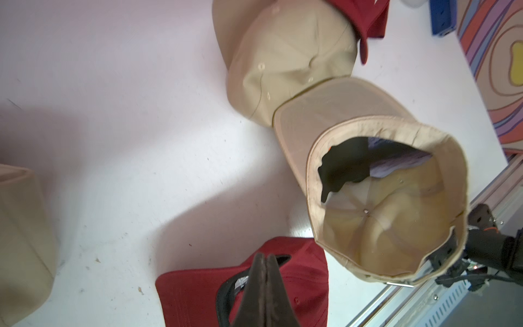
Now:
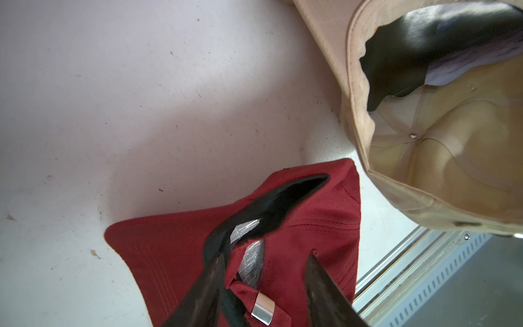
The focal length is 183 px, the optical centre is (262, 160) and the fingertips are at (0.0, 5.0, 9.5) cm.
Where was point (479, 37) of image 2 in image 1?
[394, 153]
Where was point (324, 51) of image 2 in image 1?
[293, 171]
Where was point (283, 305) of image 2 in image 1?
out of view
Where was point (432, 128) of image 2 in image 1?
[375, 208]
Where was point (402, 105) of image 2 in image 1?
[358, 188]
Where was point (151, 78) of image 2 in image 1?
[194, 173]
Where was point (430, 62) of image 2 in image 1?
[370, 163]
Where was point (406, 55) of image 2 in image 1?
[351, 160]
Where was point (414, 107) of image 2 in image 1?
[366, 190]
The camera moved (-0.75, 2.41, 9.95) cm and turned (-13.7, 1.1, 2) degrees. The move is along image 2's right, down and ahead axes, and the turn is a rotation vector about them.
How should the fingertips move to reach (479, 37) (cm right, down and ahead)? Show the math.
In image 1: (394, 153)
Lens distortion: small
Corrected for the turn = (394, 153) rotated by (13.7, -1.1, -2) degrees = (393, 104)
Disparity in x = 393 - 479 = -86 px
Pixels from centre = 393 - 262 = 131 px
Depth = (focal length · move right - pixels from centre · move ahead) / disparity = (183 · (-0.75) - 131 · 9.95) / (-86) = (-137.25 - 1303.45) / (-86) = -1440.7 / (-86) = 16.8 cm
Right of the camera ≈ 19.9 cm
Down from the camera ≈ -10.7 cm
From the fingertips = (right, down, depth) - fingertips = (19.9, -10.7, 16.8) - (0.0, 5.0, 9.5) = (19.9, -15.7, 7.3) cm
Would the fingertips close on that exact spot? no
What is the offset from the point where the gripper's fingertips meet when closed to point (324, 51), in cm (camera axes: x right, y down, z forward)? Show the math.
In image 1: (293, 171)
Lens distortion: small, but non-square pixels can throw off triangulation
Estimated depth ≈ 12.9 cm
Right of the camera ≈ 4.4 cm
Down from the camera ≈ -7.2 cm
From the fingertips = (right, down, depth) - fingertips = (4.4, -7.2, 12.9) - (0.0, 5.0, 9.5) = (4.4, -12.2, 3.4) cm
Would the fingertips close on that exact spot? no
